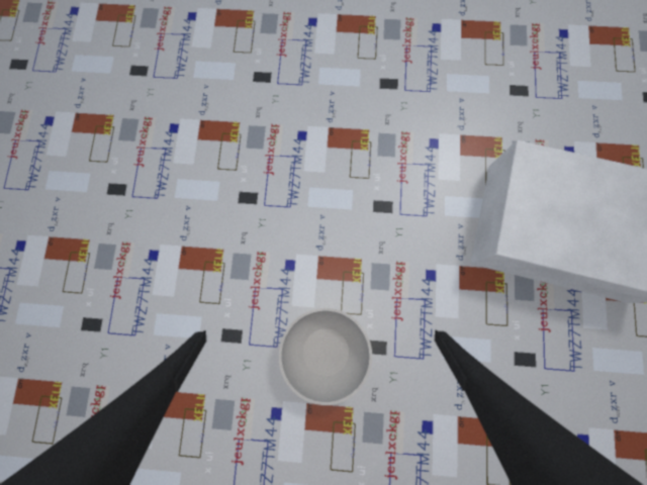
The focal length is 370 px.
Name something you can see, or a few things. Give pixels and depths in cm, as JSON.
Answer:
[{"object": "box", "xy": [565, 221], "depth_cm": 38.6}, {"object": "bowl", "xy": [325, 356], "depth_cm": 43.5}]

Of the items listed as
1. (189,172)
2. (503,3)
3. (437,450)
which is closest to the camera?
(437,450)

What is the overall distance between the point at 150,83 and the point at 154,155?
0.347ft

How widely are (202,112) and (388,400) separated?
0.43 metres

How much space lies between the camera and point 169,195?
18.92 inches

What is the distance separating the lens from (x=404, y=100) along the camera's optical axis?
1.630 feet

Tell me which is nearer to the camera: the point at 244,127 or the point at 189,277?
the point at 189,277

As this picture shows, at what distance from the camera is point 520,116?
1.602 ft

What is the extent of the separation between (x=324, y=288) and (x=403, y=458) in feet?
0.68

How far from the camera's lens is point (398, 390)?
429mm

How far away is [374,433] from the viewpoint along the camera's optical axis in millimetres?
421

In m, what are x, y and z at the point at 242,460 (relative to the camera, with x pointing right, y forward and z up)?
(-0.091, 0.420, -0.245)

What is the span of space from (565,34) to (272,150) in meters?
0.43

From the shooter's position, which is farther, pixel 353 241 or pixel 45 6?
pixel 45 6

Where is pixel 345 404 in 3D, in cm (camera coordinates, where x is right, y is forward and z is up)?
(2.5, 42.8, -18.6)

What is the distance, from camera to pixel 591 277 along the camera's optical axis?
375mm

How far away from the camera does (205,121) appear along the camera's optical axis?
19.63 inches

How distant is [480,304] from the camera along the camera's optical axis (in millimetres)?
445
